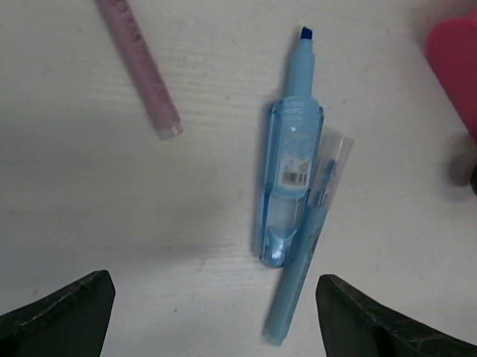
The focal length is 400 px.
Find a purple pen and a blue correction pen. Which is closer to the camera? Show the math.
Purple pen: pixel (118, 14), depth ~ 16.2 cm
Blue correction pen: pixel (296, 120), depth ~ 18.8 cm
Compare the depths: 16.2 < 18.8
Closer to the camera: purple pen
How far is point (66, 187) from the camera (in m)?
0.18
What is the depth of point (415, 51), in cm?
20.8
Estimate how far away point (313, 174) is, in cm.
20.7
